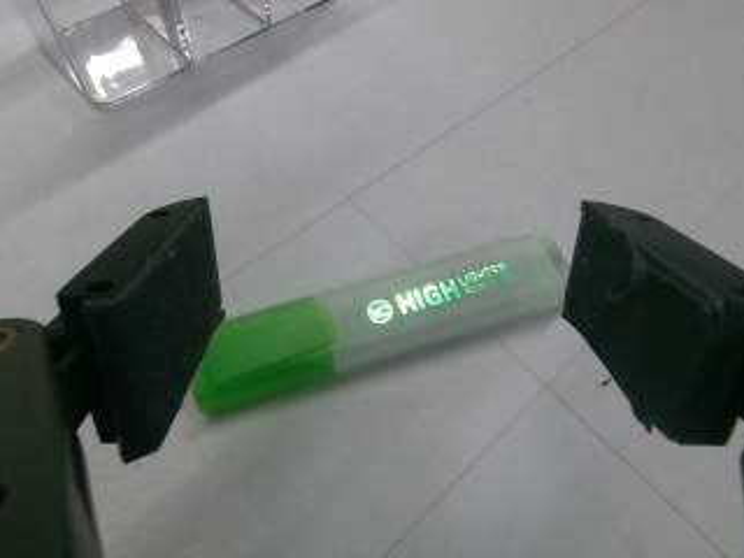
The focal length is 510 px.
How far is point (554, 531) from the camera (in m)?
0.13
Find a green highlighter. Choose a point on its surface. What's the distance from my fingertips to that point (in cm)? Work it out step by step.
Where the fingertips would meet: at (382, 257), depth ≈ 10.8 cm
Green highlighter: at (282, 347), depth ≈ 14.0 cm
Forward = object depth - fingertip depth = 14.0 - 10.8 = 3.2 cm
Right of the fingertips ≈ -2.6 cm
Down from the fingertips ≈ 2.4 cm
Straight-line distance = √(forward² + right² + down²) = √(3.2² + (-2.6)² + 2.4²) = 4.8 cm
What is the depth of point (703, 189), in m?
0.19
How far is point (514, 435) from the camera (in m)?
0.14
